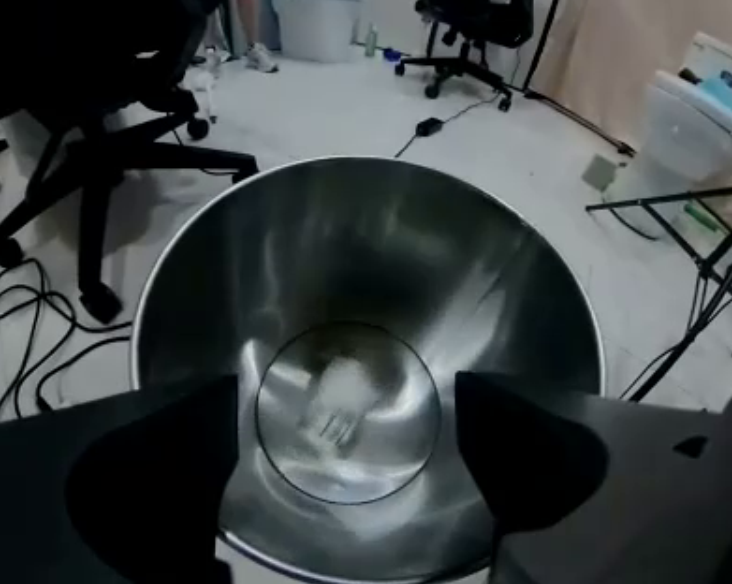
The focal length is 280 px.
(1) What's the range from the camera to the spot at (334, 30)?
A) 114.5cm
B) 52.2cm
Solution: A)
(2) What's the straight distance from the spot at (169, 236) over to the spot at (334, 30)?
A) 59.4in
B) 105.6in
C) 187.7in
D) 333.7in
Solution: A)
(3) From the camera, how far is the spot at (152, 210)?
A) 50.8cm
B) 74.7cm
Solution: A)
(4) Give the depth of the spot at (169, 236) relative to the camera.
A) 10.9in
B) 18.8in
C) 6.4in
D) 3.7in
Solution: B)
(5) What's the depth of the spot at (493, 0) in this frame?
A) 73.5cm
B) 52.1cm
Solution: A)
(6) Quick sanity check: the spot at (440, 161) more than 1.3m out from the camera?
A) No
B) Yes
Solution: A)
